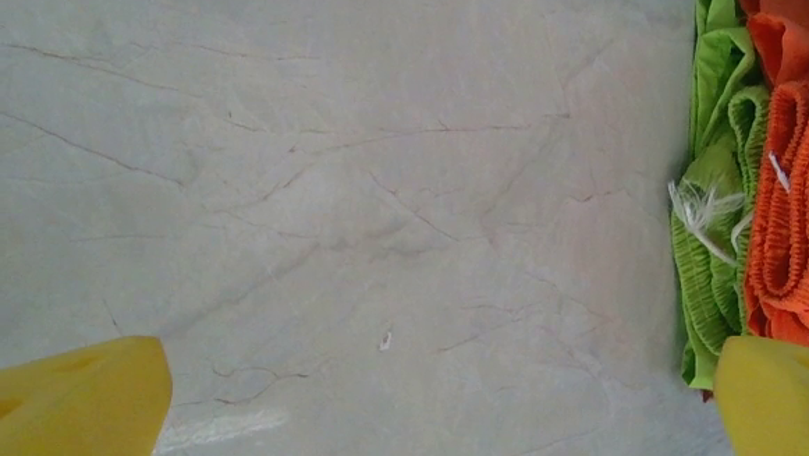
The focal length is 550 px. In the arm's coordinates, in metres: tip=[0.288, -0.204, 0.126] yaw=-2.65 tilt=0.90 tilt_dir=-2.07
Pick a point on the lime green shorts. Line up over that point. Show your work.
Lime green shorts: at (710, 285)
Going straight down, the gripper lands at: (189, 274)
Offset right in the image ≈ 0.372 m
Offset up in the image ≈ -0.065 m
Image right, in the arm's axes = (cos(yaw), sin(yaw)) = (cos(-2.65), sin(-2.65)) = (-0.882, -0.472)
Image up, in the arm's axes = (-sin(yaw), cos(yaw)) = (0.472, -0.882)
Move = offset right × image right + offset up × image up = 0.372 × (-0.882, -0.472) + (-0.065) × (0.472, -0.882) = (-0.359, -0.118) m
Goal = tip + move = (0.288, -0.204) + (-0.359, -0.118) = (-0.071, -0.322) m
Distance to move = √((-0.359)² + (-0.118)²) = 0.378 m
Lined up already (within 0.02 m)? 0.378 ≥ 0.02, so no
